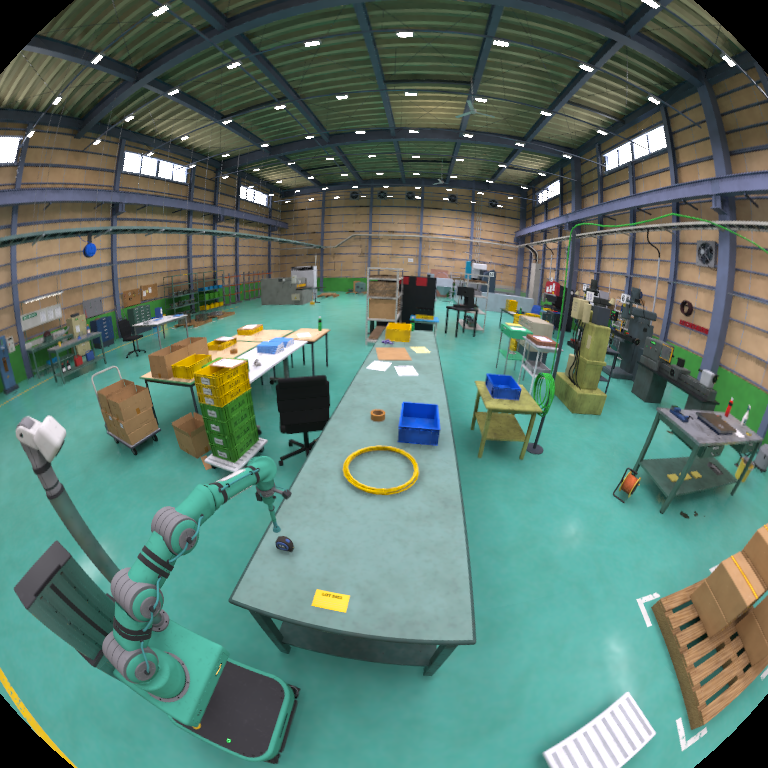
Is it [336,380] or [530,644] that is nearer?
[530,644]

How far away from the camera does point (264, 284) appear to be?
13.596 meters

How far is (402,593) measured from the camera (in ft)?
2.984

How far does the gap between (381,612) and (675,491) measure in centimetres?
295.1

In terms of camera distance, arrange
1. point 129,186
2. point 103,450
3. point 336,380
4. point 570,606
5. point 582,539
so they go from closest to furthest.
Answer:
point 570,606 → point 582,539 → point 103,450 → point 336,380 → point 129,186

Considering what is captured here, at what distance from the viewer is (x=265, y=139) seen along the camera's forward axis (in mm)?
9852

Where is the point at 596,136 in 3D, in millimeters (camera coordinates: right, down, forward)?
(8868, -10328, 6974)

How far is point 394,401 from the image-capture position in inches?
96.61

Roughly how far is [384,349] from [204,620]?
350.1cm

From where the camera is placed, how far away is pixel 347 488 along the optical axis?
1.461 metres

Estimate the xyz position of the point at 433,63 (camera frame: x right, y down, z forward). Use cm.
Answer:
(146.7, -949.8, 500.2)

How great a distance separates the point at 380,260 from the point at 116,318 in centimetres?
1716.1

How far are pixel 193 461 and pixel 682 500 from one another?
17.618 ft

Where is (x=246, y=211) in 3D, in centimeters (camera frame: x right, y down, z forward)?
(-865.9, -1086.3, 1515.1)

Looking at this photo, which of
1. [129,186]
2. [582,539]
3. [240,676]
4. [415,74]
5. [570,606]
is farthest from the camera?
[129,186]

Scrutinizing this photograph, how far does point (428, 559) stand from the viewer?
1.061m

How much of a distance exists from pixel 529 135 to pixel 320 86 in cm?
881.6

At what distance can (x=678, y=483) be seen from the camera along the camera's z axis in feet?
5.599

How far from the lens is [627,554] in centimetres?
155.5

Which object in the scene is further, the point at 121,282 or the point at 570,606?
the point at 121,282

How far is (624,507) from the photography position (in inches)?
80.65

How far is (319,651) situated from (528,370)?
14.673 ft

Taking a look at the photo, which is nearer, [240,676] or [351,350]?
[240,676]
